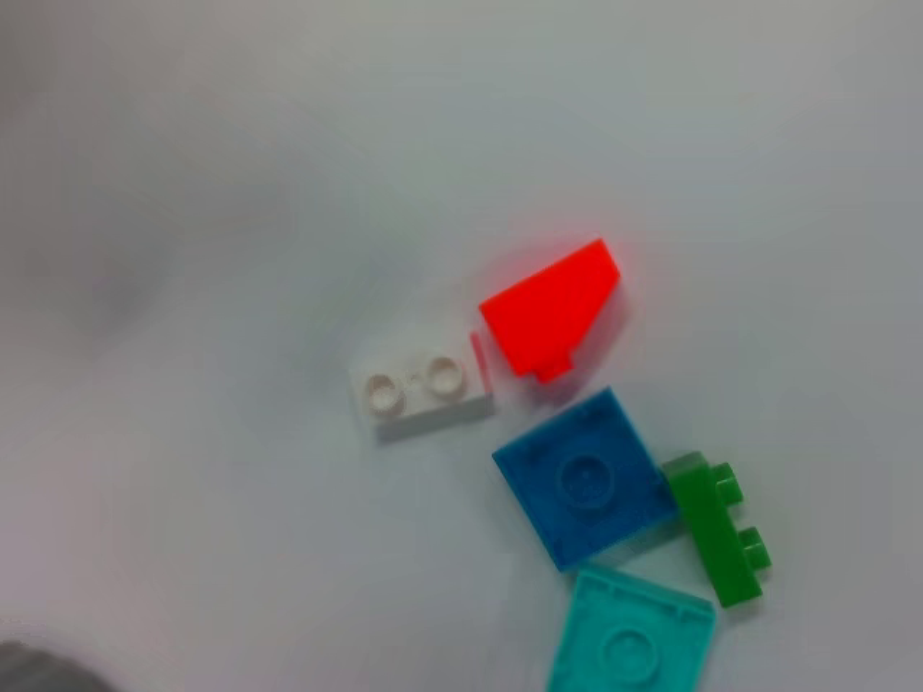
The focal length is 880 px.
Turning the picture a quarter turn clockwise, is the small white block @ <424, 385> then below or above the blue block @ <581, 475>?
Above
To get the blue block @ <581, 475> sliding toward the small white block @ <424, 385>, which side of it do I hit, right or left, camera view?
Right
